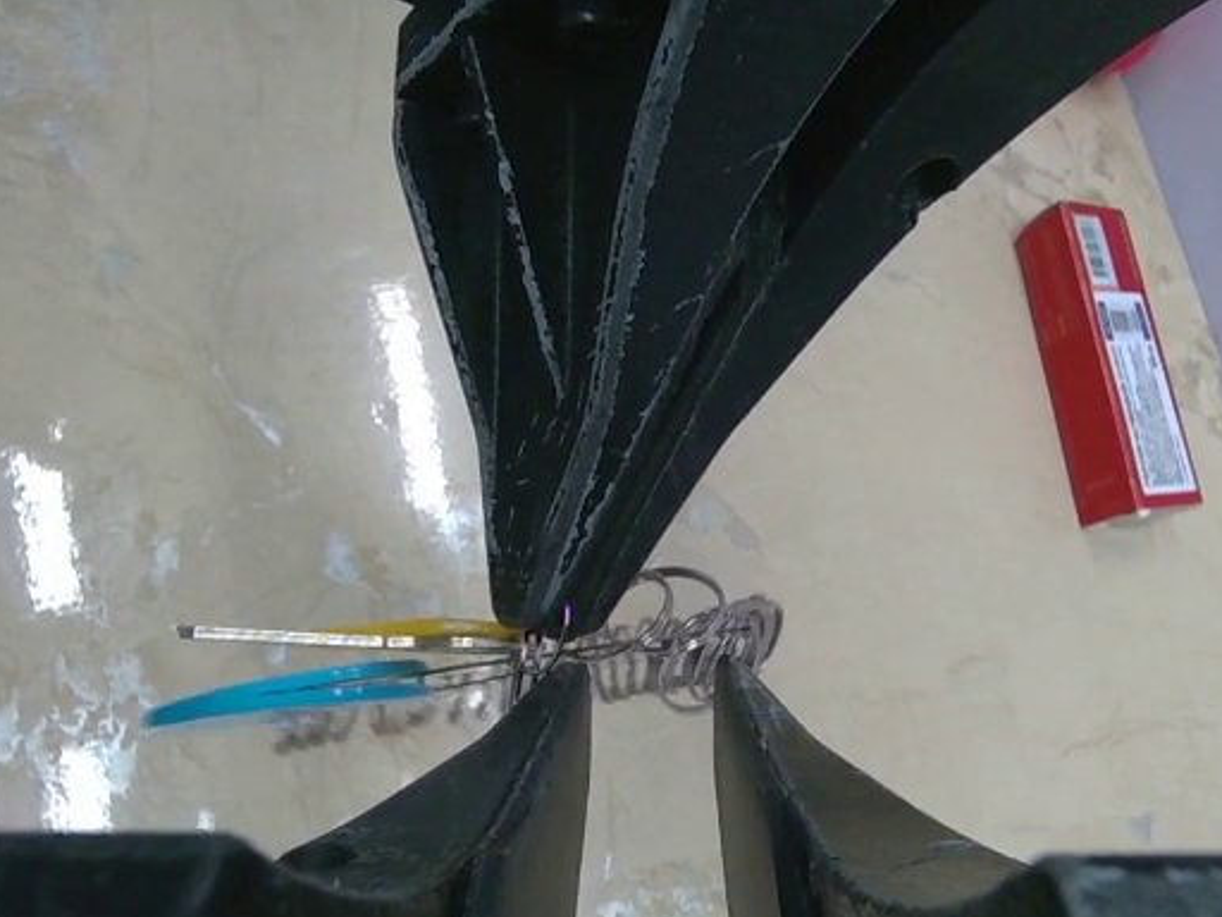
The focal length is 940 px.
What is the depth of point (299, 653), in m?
0.393
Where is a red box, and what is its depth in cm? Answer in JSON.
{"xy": [1108, 361], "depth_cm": 51.9}
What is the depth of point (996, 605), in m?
0.509
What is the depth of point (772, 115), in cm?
9.4
